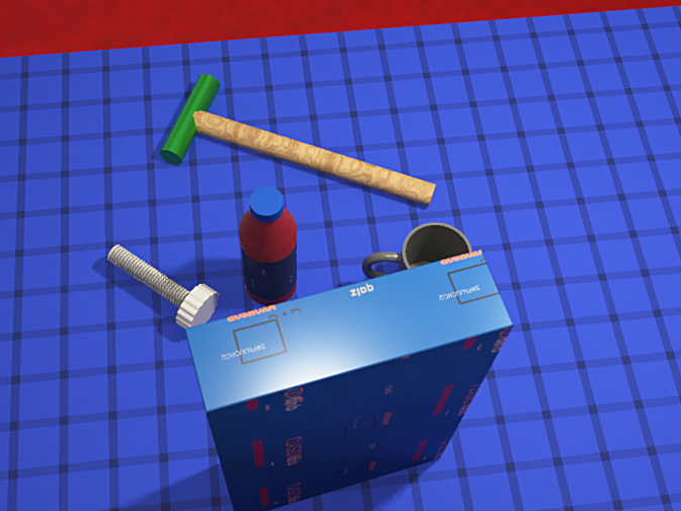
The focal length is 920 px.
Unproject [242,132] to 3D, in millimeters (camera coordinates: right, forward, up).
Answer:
(-108, 1014, 136)

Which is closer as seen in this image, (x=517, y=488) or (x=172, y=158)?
(x=517, y=488)

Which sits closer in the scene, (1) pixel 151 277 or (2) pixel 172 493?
(2) pixel 172 493

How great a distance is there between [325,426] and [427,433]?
0.144 metres

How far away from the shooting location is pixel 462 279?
0.600m

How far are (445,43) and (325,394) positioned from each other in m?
0.639

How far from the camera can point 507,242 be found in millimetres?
994

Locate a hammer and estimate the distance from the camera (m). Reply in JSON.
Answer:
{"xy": [280, 147], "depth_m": 1.009}

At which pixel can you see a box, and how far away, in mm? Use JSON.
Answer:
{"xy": [347, 379], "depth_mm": 581}

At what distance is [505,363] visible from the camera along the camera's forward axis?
93.2 cm

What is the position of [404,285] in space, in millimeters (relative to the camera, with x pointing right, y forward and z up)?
(42, 596, -19)

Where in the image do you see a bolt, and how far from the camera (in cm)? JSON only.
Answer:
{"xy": [188, 303], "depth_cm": 89.6}

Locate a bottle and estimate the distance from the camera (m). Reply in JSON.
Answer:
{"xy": [269, 247], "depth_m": 0.838}

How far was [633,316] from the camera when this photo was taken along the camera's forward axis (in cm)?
96.2

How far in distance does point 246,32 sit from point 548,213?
4.028 ft

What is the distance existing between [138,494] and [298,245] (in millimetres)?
301

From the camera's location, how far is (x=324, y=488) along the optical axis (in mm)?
843

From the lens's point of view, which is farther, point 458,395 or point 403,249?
point 403,249

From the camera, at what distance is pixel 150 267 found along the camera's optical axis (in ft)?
3.051

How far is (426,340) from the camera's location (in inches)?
22.82

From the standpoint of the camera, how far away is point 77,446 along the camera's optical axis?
2.867ft
